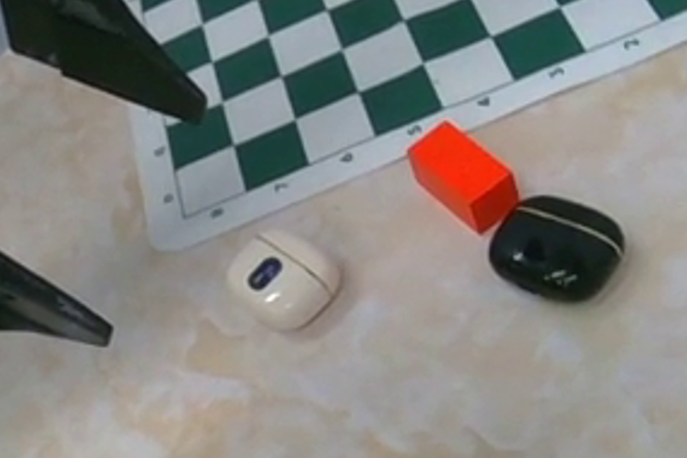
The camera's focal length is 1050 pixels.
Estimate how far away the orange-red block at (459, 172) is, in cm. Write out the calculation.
True size ≈ 5.4 cm
Endpoints: (421, 140), (507, 213)
Size in the image = √((507 - 421)² + (213 - 140)²) = 113 px
Depth = focal length × true size / size in the image = 1050 × 5.4 / 113 = 50.2 cm
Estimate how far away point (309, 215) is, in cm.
54.0
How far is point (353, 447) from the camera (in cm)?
46.3
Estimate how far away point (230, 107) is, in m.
0.60
